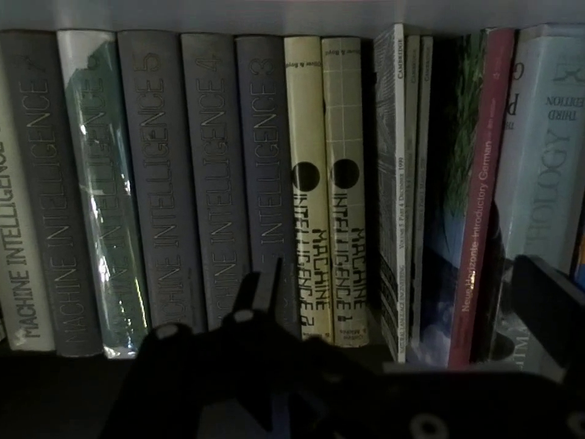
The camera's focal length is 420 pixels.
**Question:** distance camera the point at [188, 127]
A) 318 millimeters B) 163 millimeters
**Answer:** A

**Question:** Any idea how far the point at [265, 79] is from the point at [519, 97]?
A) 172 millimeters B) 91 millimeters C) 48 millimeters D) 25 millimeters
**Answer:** A

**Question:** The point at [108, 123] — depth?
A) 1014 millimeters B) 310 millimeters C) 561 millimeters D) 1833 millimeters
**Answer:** B

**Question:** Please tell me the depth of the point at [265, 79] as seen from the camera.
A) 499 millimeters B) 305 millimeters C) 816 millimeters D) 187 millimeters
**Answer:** B

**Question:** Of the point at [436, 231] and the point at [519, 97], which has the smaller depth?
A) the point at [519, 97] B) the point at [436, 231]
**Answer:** A

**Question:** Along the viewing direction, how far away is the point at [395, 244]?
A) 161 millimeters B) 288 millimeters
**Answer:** B

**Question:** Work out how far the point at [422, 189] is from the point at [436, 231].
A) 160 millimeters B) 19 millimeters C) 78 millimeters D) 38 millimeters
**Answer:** D

